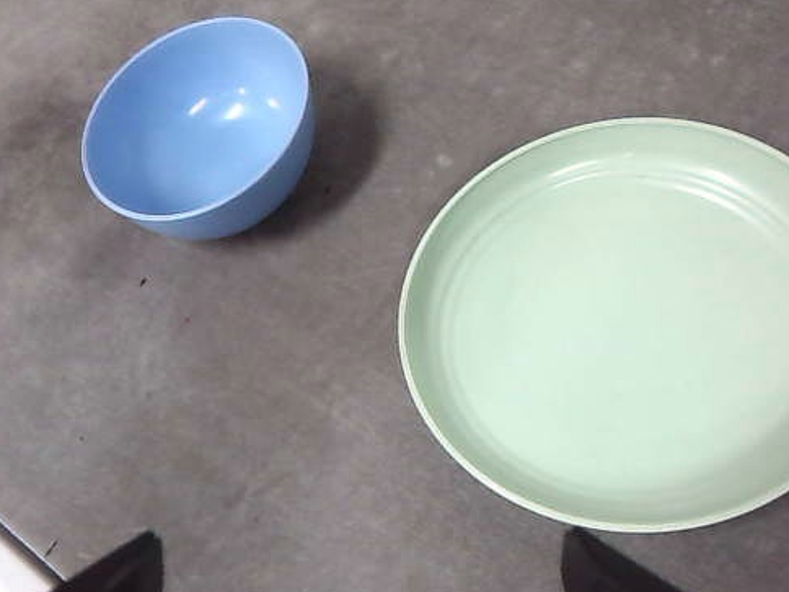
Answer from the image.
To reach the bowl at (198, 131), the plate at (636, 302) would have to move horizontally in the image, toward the left.
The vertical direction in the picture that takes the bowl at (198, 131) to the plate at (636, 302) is down.
